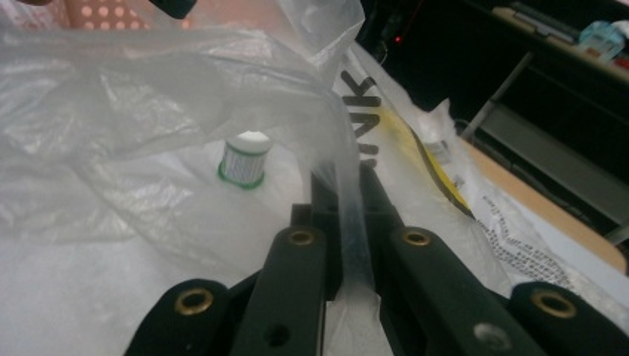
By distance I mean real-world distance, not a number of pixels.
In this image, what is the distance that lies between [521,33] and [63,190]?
1108mm

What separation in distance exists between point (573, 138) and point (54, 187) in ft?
5.703

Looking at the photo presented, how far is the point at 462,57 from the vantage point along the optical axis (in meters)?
1.601

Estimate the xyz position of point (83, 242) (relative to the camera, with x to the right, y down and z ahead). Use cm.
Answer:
(-14.5, 4.1, 20.1)

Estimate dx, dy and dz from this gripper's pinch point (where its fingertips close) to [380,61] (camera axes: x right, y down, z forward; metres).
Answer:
(0.388, -0.701, 1.811)

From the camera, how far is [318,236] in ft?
0.241

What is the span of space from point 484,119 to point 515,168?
0.453 meters

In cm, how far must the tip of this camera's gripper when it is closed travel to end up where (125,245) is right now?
16.6

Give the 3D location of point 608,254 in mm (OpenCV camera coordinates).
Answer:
(360, 94, 391)

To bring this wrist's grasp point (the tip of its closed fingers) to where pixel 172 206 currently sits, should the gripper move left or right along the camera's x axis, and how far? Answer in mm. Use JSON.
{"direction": "left", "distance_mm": 111}

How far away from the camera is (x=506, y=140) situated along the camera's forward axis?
1.520 m

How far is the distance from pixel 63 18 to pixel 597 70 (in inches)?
43.72

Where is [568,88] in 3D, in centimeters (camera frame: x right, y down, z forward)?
(104.2, -36.6, 130.8)

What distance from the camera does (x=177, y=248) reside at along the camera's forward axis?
215mm

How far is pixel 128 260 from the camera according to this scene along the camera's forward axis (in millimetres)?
202

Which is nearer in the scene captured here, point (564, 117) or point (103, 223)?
point (103, 223)

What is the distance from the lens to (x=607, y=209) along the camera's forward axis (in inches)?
53.50

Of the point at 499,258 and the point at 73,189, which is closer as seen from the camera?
the point at 73,189

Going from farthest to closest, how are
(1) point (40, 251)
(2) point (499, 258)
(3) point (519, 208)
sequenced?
(3) point (519, 208) > (2) point (499, 258) > (1) point (40, 251)

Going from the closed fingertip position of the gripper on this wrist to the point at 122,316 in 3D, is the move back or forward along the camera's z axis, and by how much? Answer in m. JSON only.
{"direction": "forward", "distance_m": 0.068}

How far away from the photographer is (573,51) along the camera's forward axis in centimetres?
92.0

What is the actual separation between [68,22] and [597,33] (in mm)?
1351

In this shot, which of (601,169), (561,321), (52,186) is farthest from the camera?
(601,169)

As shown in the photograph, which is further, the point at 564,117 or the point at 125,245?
the point at 564,117

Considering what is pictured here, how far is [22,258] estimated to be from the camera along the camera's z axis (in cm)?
18.5

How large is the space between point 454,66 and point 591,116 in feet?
2.034

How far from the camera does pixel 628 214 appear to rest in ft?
4.321
